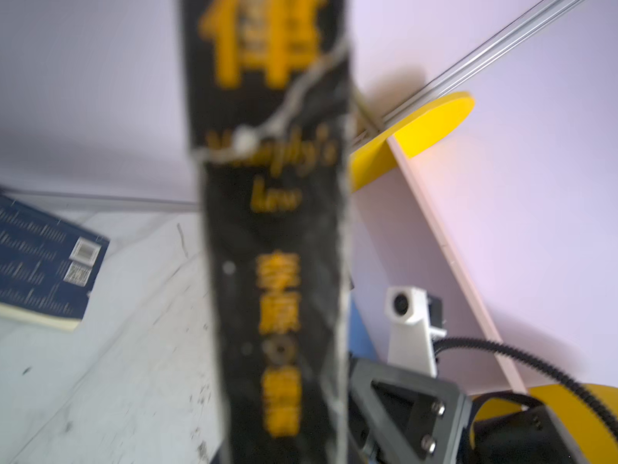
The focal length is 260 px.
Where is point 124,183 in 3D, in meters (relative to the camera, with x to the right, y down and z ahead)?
(-0.320, -0.078, 0.426)

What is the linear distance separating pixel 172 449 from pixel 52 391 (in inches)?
6.59

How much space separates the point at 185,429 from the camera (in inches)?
14.62

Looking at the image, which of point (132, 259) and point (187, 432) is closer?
point (187, 432)

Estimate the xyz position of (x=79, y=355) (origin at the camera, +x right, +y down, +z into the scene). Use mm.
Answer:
(-291, 146, 309)

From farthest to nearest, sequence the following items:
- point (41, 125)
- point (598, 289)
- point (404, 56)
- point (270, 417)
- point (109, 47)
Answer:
1. point (598, 289)
2. point (404, 56)
3. point (41, 125)
4. point (109, 47)
5. point (270, 417)

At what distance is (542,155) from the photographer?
52.3 centimetres

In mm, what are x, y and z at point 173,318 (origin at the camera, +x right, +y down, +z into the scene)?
(-230, 134, 423)

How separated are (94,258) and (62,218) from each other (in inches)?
2.94

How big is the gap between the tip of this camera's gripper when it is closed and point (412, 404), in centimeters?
13.6

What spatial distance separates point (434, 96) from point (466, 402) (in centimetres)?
57.4

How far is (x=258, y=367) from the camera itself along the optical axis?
0.186 feet

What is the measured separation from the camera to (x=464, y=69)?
552 mm

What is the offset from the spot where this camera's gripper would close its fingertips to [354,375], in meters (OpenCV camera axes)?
(0.036, 0.034, 0.073)

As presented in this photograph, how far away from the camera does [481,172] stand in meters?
0.567

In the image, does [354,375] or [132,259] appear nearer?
[354,375]

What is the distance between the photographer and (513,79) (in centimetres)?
53.3

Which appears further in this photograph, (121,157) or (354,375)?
(121,157)

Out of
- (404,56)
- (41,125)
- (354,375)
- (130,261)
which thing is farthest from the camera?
(404,56)

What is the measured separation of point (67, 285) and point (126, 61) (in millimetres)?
265

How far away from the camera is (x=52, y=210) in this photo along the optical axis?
13.67 inches

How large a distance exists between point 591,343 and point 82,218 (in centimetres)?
88.2

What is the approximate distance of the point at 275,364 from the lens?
0.188ft

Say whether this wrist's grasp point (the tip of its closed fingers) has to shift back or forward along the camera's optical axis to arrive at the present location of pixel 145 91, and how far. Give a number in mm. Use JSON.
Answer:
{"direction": "forward", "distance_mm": 197}

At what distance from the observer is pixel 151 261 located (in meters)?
0.432

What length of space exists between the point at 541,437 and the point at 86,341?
1.551 feet

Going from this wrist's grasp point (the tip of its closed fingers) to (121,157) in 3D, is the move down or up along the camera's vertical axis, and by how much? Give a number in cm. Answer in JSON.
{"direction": "up", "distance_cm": 15.5}
